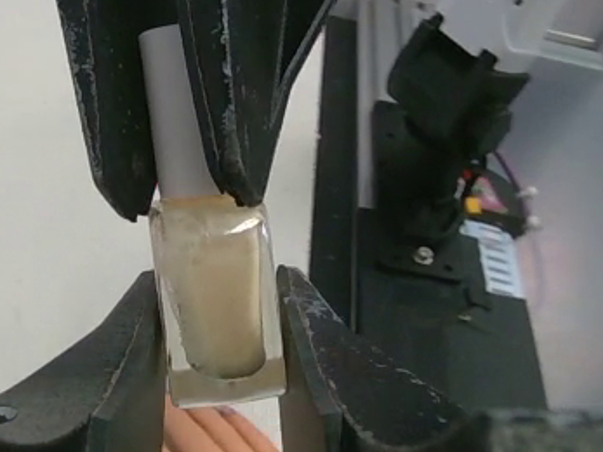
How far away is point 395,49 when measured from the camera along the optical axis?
2.379ft

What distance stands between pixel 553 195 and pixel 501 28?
226 millimetres

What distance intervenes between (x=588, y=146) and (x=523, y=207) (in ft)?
0.454

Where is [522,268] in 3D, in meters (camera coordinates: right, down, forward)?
(0.172, 0.033, 0.556)

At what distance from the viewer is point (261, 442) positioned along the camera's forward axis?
392 mm

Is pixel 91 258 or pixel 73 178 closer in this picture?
pixel 91 258

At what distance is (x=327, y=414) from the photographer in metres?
0.078

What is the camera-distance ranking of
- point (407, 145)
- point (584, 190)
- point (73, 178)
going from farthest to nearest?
point (584, 190) → point (407, 145) → point (73, 178)

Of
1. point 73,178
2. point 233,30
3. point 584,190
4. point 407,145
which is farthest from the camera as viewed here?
point 584,190

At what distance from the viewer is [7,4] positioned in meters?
0.621

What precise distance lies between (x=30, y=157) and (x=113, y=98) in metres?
0.435

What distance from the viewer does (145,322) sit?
4.38 inches

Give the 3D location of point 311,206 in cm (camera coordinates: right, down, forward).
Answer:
(0.7, -1.6, 54.9)

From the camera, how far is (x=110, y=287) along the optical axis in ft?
1.478

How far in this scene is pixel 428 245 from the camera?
54.0cm

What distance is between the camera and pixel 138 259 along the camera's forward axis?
47.1cm

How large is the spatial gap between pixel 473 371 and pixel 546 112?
0.340 metres

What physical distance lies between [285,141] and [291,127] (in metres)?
0.021

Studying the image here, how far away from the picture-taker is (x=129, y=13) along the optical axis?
0.369 ft

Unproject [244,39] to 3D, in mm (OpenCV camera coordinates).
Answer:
(-9, -30, 110)

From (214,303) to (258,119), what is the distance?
31 millimetres

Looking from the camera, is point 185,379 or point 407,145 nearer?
point 185,379
